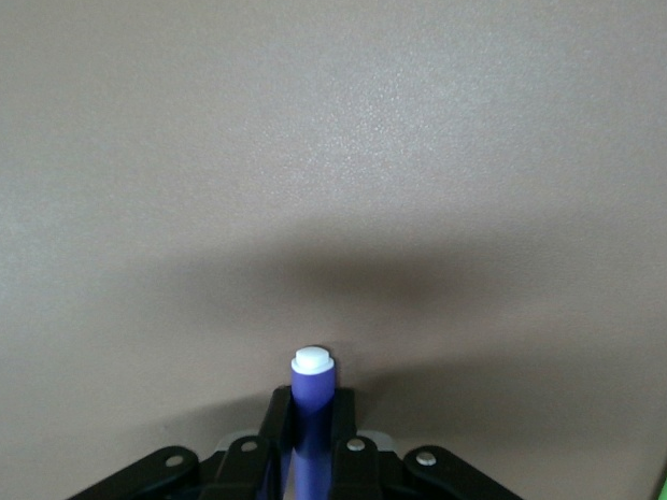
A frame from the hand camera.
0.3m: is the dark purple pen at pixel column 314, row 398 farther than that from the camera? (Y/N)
N.

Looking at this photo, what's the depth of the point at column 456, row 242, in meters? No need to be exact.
0.14

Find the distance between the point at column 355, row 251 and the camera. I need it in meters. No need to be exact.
0.15

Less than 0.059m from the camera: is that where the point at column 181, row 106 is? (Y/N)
N.

